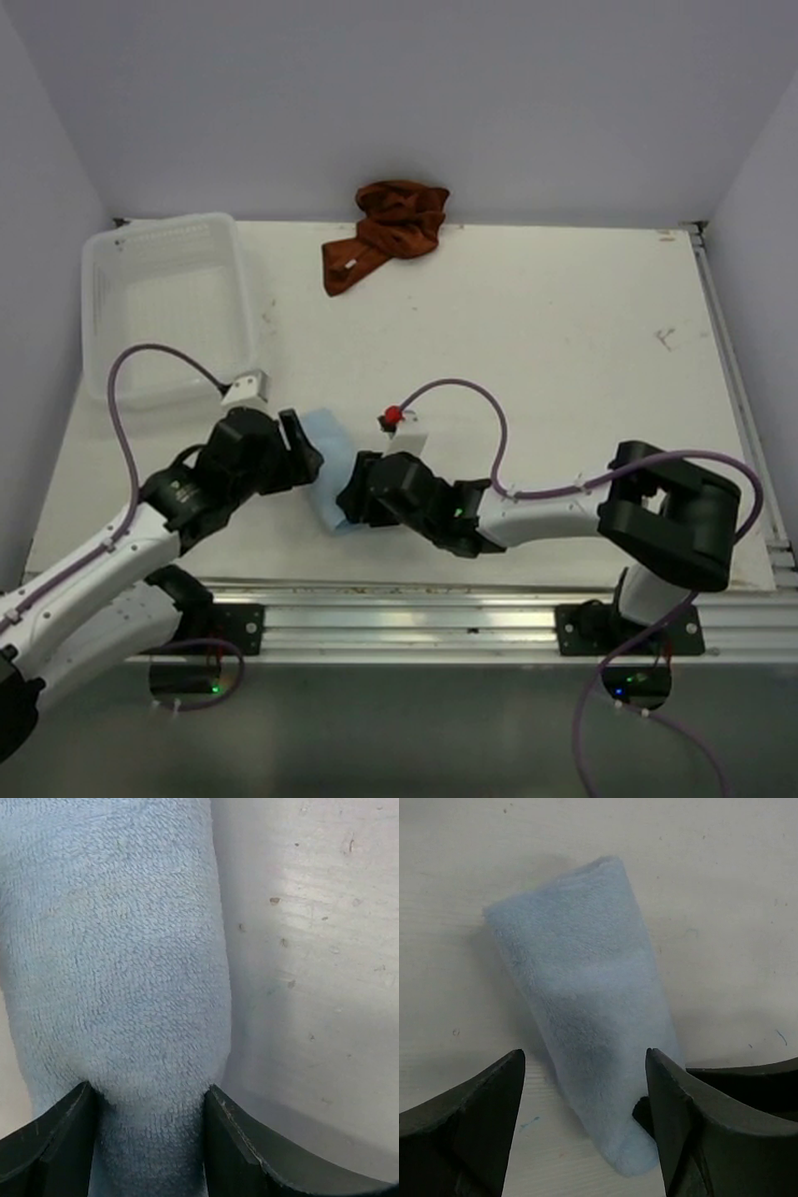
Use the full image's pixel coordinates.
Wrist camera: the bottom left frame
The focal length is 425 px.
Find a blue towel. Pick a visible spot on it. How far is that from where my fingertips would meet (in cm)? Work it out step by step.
Where the fingertips would meet: pixel (147, 1094), depth ≈ 14.9 cm
Blue towel: pixel (106, 962), depth ≈ 12.4 cm
Forward = object depth − fingertip depth = 12.4 − 14.9 = -2.5 cm
Right of the fingertips ≈ -1.2 cm
Down from the fingertips ≈ -4.2 cm
Total distance = √(forward² + right² + down²) = √((-2.5)² + (-1.2)² + (-4.2)²) = 5.0 cm
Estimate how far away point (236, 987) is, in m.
0.16
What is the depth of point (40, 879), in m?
0.12
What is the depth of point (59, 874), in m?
0.12
